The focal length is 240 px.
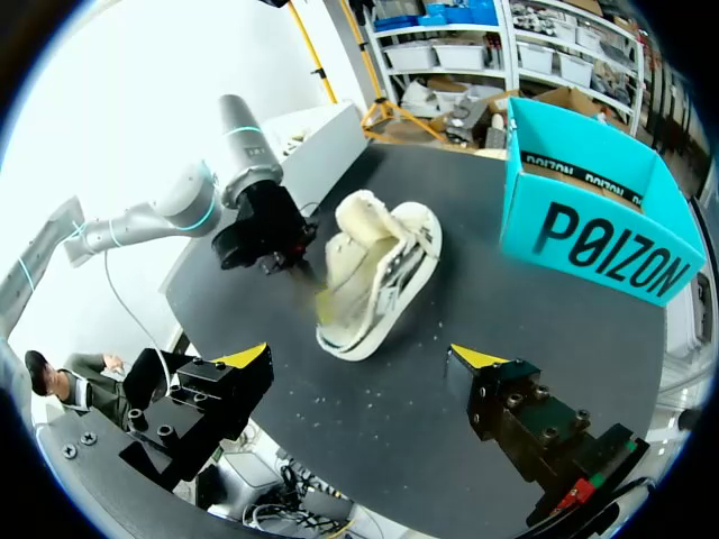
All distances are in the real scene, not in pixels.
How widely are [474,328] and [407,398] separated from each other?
12.5 centimetres

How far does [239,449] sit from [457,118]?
2.52 m

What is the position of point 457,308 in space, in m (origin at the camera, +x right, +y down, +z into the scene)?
(0.131, 0.056, 0.302)

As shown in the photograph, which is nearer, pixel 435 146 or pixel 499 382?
pixel 499 382

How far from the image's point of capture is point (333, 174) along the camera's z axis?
1.728ft

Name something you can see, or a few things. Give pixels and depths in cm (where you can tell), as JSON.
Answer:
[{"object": "shoe", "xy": [371, 275]}, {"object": "shoebox", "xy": [595, 225]}, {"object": "table", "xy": [393, 439], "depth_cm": 23.3}]

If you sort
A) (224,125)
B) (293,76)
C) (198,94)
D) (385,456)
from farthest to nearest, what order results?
(293,76) > (198,94) > (224,125) > (385,456)

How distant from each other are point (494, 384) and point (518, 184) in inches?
9.29

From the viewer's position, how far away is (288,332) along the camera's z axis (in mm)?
361

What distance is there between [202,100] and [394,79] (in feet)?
6.21

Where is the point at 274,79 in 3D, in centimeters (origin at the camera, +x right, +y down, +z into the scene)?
(-67.8, -146.9, 132.8)

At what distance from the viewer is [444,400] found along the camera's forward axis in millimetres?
243

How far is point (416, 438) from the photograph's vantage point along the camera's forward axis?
0.742ft

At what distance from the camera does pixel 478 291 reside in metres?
0.30

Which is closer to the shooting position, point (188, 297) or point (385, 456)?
point (385, 456)

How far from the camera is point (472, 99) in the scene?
1.51 metres

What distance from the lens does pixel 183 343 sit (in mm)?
1319

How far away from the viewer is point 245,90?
3.899 ft
